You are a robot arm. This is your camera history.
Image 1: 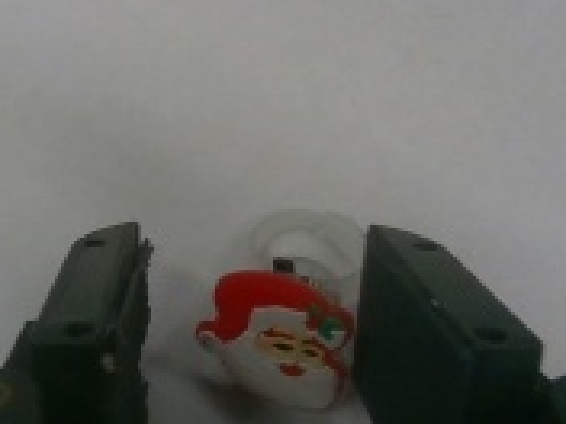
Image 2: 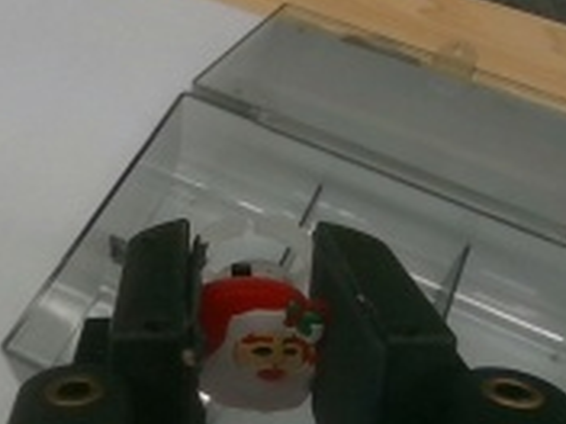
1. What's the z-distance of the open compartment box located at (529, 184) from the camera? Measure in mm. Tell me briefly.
326 mm, roughly.
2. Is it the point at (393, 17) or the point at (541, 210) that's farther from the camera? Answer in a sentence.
It would be the point at (393, 17).
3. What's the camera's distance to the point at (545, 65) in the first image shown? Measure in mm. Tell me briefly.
Close to 154 mm.
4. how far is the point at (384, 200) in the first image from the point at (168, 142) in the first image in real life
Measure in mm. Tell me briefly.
Around 42 mm, point to point.
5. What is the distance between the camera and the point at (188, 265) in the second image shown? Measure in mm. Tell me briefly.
94 mm, roughly.
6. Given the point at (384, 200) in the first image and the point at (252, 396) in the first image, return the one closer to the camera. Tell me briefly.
The point at (252, 396) in the first image, I think.
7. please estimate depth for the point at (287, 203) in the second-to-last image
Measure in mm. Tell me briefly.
Close to 130 mm.
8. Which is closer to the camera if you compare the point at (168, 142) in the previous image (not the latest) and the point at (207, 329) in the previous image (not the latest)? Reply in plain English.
The point at (207, 329) in the previous image (not the latest), it seems.
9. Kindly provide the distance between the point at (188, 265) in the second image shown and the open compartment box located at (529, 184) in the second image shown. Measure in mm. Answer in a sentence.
That's roughly 262 mm.
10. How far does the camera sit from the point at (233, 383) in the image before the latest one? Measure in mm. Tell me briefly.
113 mm from the camera.
